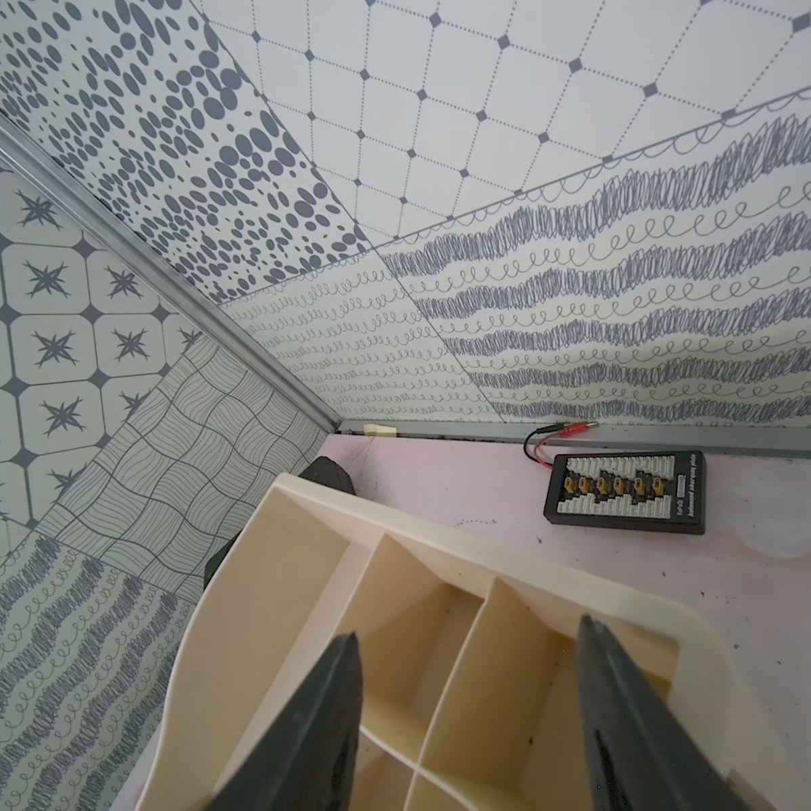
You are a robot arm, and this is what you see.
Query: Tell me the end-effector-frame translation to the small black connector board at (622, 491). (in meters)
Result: 0.143 to the right; 0.173 down; 0.278 forward
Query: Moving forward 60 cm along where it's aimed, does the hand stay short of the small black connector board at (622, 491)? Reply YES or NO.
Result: NO
